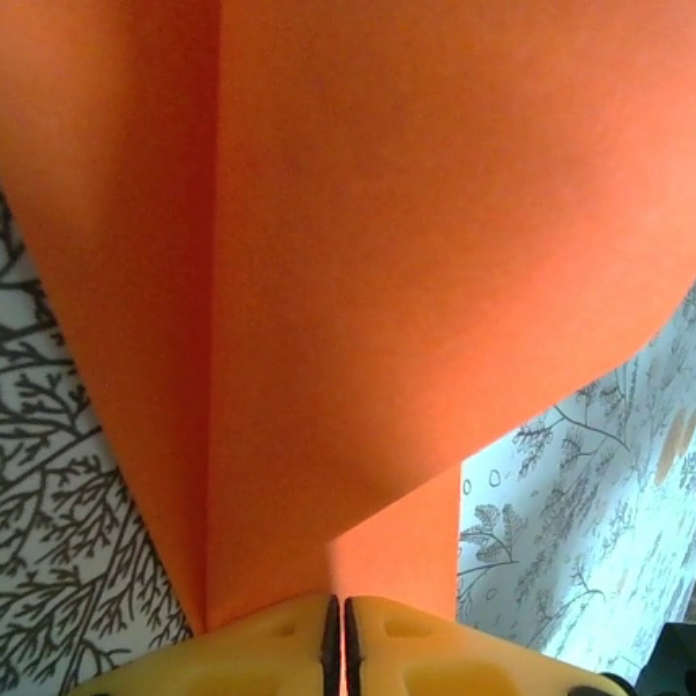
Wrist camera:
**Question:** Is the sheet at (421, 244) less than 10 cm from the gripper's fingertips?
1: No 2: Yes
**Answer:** 2: Yes

